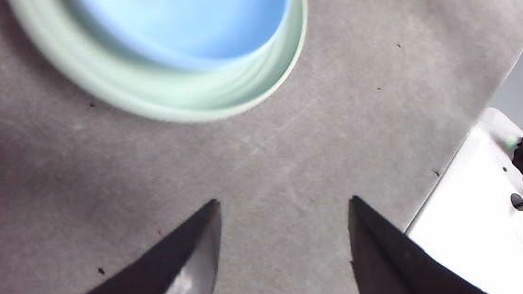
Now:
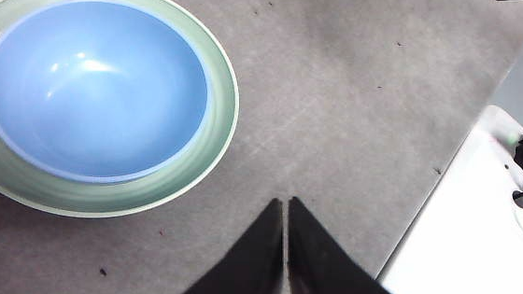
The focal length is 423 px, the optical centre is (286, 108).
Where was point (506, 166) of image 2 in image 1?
[504, 169]
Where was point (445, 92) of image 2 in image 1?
[444, 94]
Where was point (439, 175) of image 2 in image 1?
[438, 176]
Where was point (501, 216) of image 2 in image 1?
[499, 218]
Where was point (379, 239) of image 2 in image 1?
hidden
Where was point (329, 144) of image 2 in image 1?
[328, 144]
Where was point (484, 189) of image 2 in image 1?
[482, 191]
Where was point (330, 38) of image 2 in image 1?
[330, 39]
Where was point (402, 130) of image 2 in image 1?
[401, 131]
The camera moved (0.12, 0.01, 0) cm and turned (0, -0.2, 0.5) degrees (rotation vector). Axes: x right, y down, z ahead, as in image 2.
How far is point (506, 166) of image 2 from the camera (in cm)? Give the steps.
In image 1: (504, 169)
Lens distortion: small
Without the rotation = (504, 169) rotated by (0, 0.2, -0.5) degrees = (506, 167)
Parallax in y = 167 − 166 = 1 px, too small to triangulate
Depth ≈ 49.3 cm
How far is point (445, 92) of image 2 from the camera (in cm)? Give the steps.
In image 1: (444, 94)
Lens distortion: small
Without the rotation = (444, 94) rotated by (0, 0.2, -0.5) degrees = (446, 93)
Parallax in x = 446 − 445 = 1 px, too small to triangulate
Depth ≈ 51.1 cm
